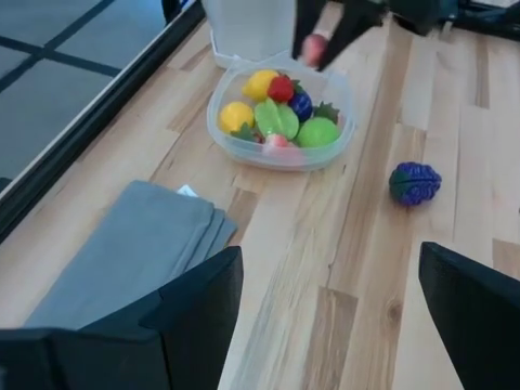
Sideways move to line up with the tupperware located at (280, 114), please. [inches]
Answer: 1.2 in to the left
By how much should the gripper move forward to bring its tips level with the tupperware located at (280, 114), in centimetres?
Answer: about 33.4 cm
